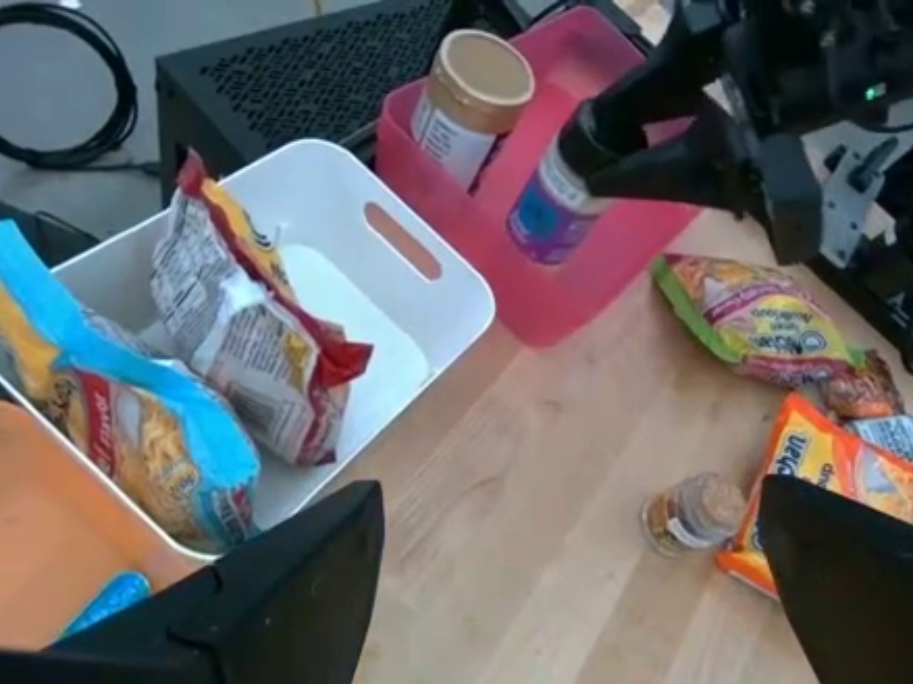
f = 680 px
Input: If the spice jar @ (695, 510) and the ramen packet @ (136, 412) traded places, would the ramen packet @ (136, 412) then be on the right or left of the spice jar in the photo?
Output: right
Input: Suppose a depth sensor read the ramen packet @ (136, 412) as exactly as far away as the spice jar, and the reading for the spice jar was accurate. Was the reading for the ramen packet @ (136, 412) too low or too high?
Output: too high
Input: Sorting objects by depth in ascending order, with depth measured from the camera, which comes first, the spice jar or the ramen packet @ (136, 412)?
Output: the ramen packet
Input: After rotating the image 180 degrees, is the ramen packet @ (136, 412) on the right or left of the spice jar?
Output: right
